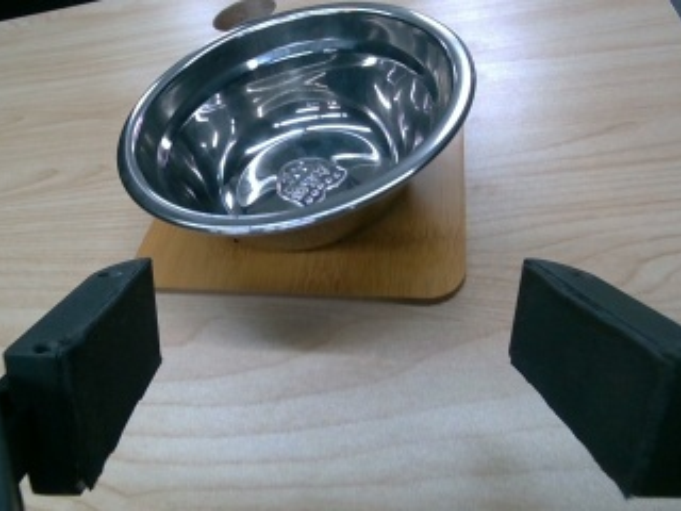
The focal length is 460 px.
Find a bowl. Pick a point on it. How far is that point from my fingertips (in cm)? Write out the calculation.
Where the fingertips would meet: pixel (333, 282), depth ~ 11.2 cm
Bowl: pixel (292, 122), depth ~ 22.6 cm
Forward = object depth - fingertip depth = 22.6 - 11.2 = 11.4 cm
Right of the fingertips ~ -1.1 cm
Down from the fingertips ~ -7.1 cm
Total distance = sqrt(forward**2 + right**2 + down**2) = sqrt(11.4**2 + (-1.1)**2 + (-7.1)**2) = 13.5 cm
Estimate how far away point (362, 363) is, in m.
0.157
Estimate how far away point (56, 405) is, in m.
0.064
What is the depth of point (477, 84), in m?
0.231
